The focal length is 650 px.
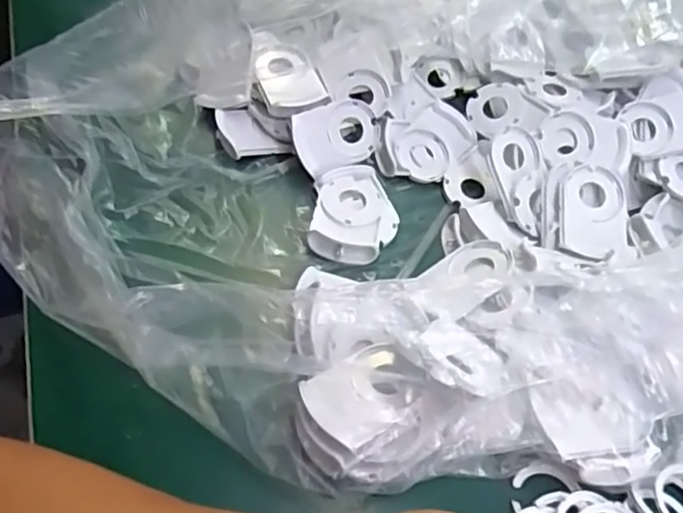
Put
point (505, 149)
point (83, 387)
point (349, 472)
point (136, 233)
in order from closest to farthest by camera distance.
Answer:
point (349, 472) → point (83, 387) → point (136, 233) → point (505, 149)

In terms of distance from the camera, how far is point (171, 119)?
2.005ft

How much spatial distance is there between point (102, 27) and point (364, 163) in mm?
252

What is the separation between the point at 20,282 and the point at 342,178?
269 millimetres

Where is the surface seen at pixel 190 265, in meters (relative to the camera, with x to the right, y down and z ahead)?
(-0.117, 0.007, 0.501)

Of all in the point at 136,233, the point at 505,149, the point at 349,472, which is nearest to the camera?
the point at 349,472

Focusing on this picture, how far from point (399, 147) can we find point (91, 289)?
0.307 m

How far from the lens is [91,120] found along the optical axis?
54.0 centimetres

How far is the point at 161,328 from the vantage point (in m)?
0.423

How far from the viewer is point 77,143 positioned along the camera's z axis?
1.754 ft

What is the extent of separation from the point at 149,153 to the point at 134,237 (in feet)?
0.307

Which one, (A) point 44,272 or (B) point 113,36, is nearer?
(A) point 44,272

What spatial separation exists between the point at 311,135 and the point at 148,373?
25.4 cm

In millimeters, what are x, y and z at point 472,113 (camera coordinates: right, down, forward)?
(128, -141, 635)

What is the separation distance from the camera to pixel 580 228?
0.547 m

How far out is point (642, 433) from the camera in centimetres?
42.7

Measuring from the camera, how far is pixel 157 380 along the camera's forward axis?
17.27 inches

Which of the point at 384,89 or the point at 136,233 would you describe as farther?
the point at 384,89

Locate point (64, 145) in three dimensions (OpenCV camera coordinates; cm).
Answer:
(-23.2, -9.3, 54.1)

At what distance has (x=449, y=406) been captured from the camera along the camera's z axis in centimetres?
40.9

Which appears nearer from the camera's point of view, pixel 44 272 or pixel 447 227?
pixel 44 272

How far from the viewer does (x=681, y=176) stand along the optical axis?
60.0 cm

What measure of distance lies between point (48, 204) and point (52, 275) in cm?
6.6
